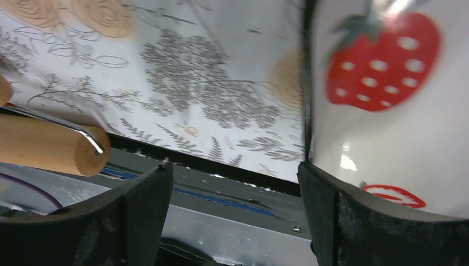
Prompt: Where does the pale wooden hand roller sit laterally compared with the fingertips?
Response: Left 14.7 centimetres

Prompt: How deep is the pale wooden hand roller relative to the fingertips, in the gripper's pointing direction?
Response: 2.7 centimetres

